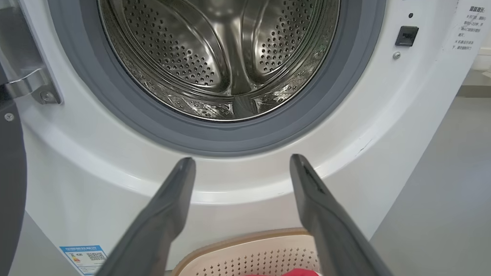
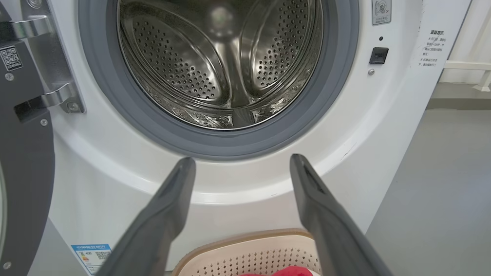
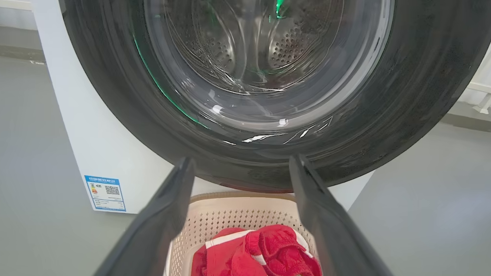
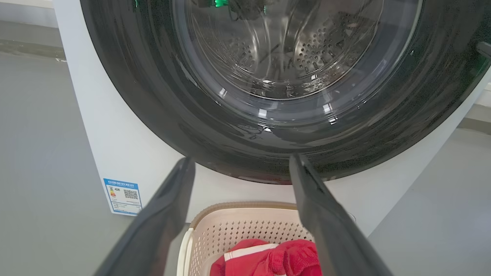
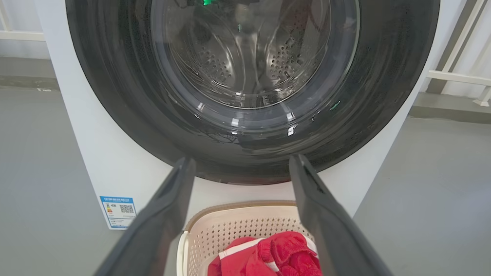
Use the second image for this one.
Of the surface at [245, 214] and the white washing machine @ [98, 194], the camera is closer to the white washing machine @ [98, 194].
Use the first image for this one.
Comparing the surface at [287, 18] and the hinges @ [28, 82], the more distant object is the surface at [287, 18].
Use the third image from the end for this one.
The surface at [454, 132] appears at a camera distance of 1134 mm.
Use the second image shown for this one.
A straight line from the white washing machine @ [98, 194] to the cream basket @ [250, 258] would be 278 mm long.
